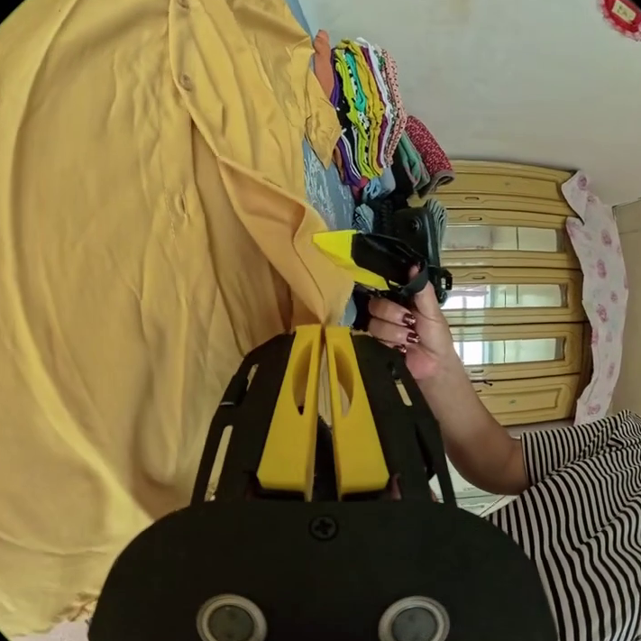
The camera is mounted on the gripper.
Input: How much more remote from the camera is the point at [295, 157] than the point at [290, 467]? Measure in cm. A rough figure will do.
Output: 36cm
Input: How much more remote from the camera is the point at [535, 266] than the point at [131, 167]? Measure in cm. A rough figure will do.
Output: 157cm
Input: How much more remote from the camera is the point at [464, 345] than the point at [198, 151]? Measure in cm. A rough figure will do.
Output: 179cm
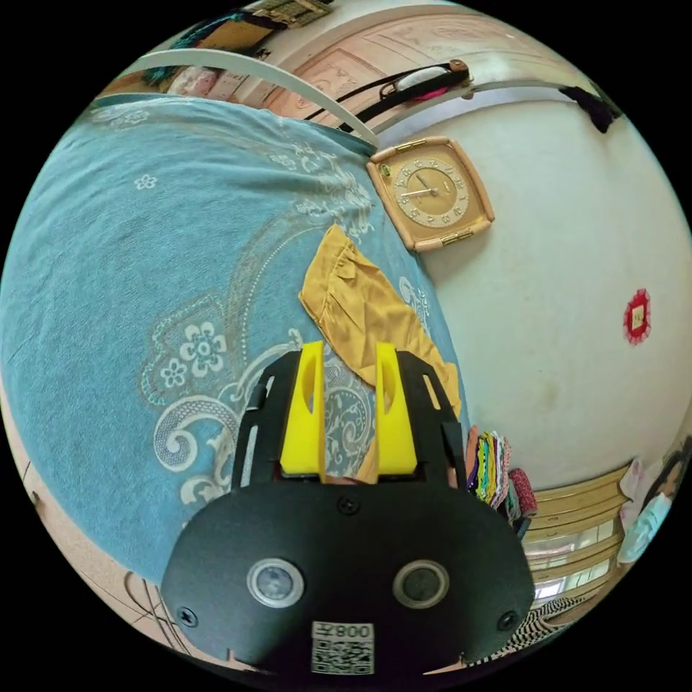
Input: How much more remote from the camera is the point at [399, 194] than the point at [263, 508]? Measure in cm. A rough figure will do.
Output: 65cm
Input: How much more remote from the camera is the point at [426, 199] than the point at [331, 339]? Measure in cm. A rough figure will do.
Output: 33cm
